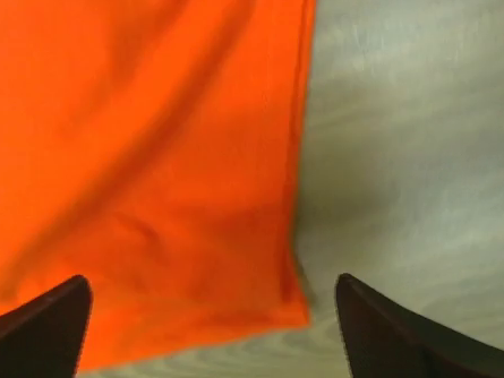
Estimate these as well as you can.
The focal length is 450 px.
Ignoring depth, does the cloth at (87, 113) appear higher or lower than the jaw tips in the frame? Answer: Higher
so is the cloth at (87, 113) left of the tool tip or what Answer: Yep
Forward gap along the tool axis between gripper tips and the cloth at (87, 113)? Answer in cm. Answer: 10
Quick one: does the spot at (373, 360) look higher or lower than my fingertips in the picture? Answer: Lower
